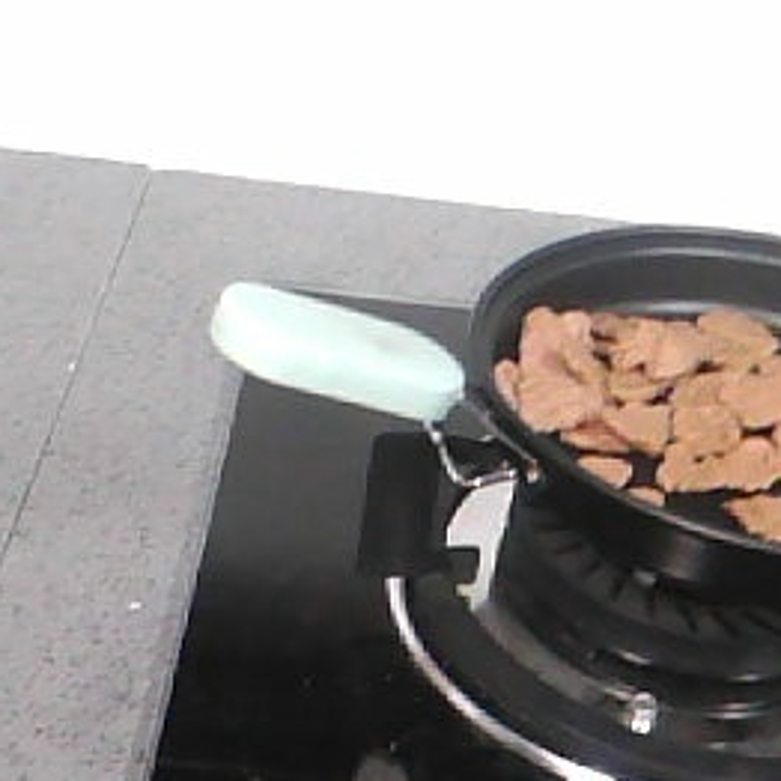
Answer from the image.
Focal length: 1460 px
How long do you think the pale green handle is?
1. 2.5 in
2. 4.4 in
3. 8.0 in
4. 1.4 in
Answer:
1.
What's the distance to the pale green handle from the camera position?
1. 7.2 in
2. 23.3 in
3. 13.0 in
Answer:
3.
